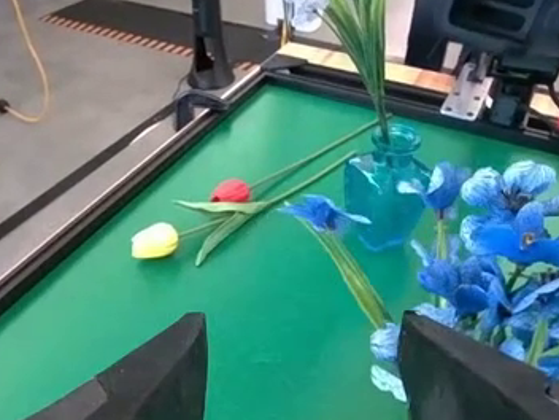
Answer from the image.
<question>Pulling the yellow bud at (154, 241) to centre it in the picture: is the leading edge its right or left side?</question>
<answer>right</answer>
<question>From the camera's viewpoint, on which side of the yellow bud is the blue vase located: left or right?</question>
<answer>right</answer>
<question>If a hook dragged the blue vase horizontally until it reached the nearer side edge of the picture, would it move right or left?</question>
<answer>right</answer>
